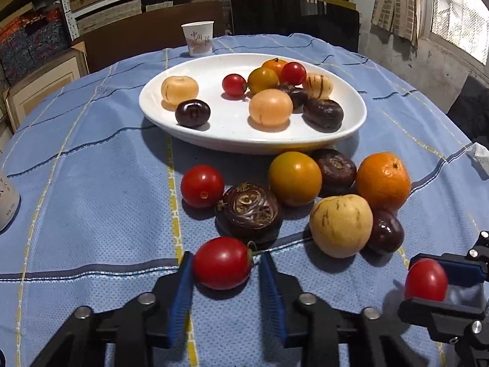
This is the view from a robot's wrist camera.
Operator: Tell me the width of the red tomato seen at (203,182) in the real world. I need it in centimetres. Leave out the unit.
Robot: 2.9
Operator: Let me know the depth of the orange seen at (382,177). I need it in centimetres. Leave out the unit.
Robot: 12.3
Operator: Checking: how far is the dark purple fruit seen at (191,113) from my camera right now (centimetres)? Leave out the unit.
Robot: 18.3
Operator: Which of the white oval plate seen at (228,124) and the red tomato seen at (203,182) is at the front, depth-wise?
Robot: red tomato
